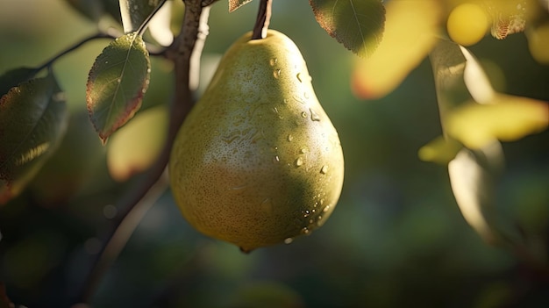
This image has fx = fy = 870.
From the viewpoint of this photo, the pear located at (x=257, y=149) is 0.353 m away.
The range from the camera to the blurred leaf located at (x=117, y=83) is 0.335 m.
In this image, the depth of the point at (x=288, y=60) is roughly 0.383 m.
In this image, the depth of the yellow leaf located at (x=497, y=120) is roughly 0.473 m.
